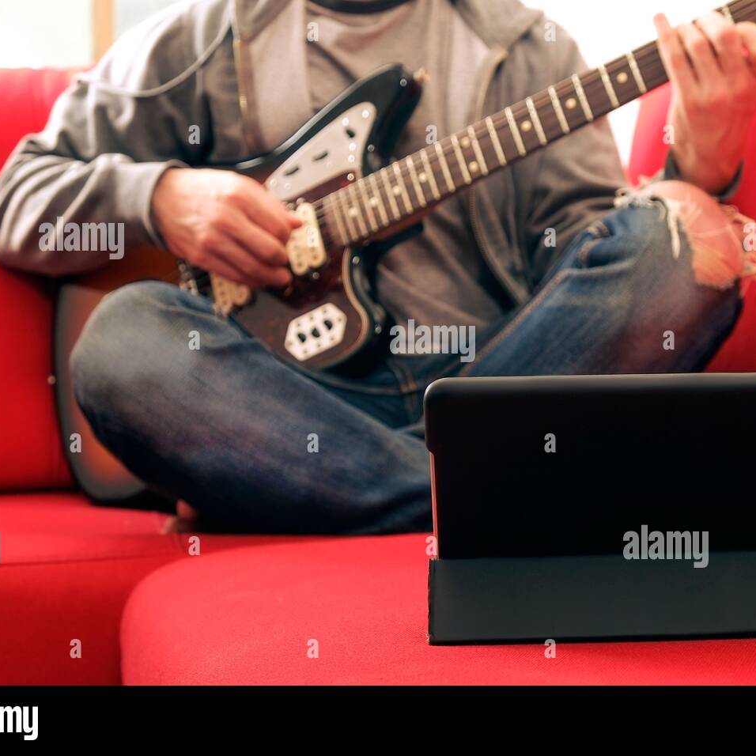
Does the guitar pickup @ 306,242 sit beyond the 0.7m mark from the camera? Reply YES or NO.
=> YES.
Find the distance between the guitar pickup @ 306,242 and the tablet folio case @ 642,488. (Unit: meters)
=> 0.74
Can you tell how far the tablet folio case @ 642,488 is from the camera in meters?
=> 1.00
What's the distance from my viewpoint to the spot at 674,66 in meters?
=> 1.56
For this image, determine the depth of the spot at 351,323. (Unit: meters)
=> 1.63
